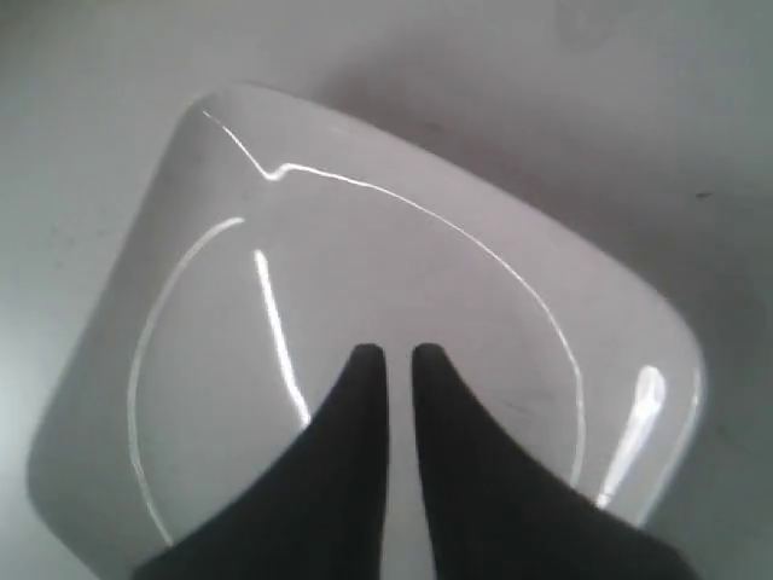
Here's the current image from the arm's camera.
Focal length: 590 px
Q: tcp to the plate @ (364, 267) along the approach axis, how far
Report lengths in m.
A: 0.141 meters
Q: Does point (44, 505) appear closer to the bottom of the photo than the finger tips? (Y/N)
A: Y
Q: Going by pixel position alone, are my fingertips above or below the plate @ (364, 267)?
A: below
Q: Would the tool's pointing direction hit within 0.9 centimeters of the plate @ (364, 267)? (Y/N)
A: N
